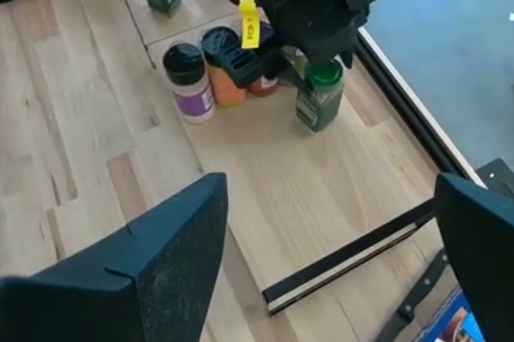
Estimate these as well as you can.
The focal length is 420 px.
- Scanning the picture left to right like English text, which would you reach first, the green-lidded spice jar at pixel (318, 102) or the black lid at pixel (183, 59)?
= the black lid
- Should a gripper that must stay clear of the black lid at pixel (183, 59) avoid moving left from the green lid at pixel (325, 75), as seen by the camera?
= yes
